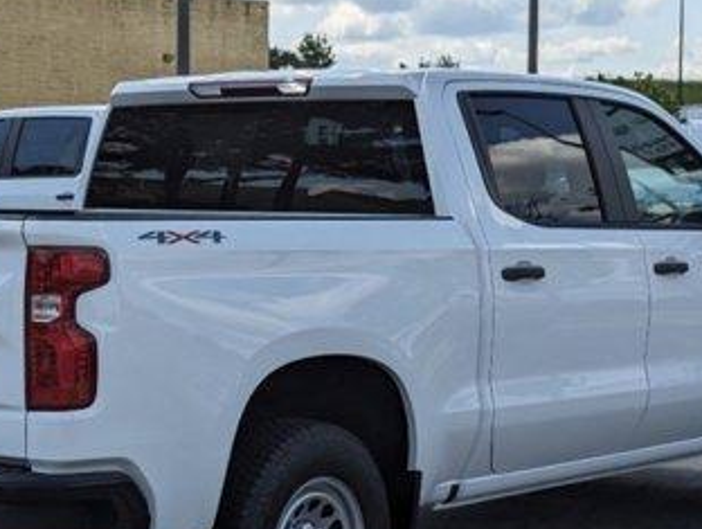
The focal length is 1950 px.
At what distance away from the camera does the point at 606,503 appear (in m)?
9.30

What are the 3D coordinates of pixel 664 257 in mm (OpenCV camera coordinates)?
(1226, -25, 7696)

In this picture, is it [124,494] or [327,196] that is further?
[327,196]

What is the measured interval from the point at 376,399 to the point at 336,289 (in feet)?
1.81

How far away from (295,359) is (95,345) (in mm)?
828

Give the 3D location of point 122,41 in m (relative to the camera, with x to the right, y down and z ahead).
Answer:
(-6.32, -6.16, 53.86)

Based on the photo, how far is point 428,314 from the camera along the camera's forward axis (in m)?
6.48

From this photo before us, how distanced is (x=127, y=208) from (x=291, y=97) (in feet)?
2.74

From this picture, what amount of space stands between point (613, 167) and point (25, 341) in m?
3.09

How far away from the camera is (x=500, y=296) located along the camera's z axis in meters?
6.81

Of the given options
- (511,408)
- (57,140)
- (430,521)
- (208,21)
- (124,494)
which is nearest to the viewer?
(124,494)

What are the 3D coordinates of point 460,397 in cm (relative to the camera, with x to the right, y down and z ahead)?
(37, 45, 666)

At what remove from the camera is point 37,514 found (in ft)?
17.4

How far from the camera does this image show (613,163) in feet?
25.1

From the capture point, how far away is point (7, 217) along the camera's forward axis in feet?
18.1

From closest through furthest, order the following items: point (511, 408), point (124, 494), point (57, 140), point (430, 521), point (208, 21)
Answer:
point (124, 494)
point (511, 408)
point (430, 521)
point (57, 140)
point (208, 21)

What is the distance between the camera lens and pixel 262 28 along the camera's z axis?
57.5 m

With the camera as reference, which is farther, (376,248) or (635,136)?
(635,136)

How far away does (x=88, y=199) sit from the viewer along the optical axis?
766cm

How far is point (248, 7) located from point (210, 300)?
170 ft

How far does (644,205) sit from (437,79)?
1.23 m

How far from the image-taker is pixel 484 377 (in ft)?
22.2

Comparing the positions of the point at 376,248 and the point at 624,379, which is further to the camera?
the point at 624,379
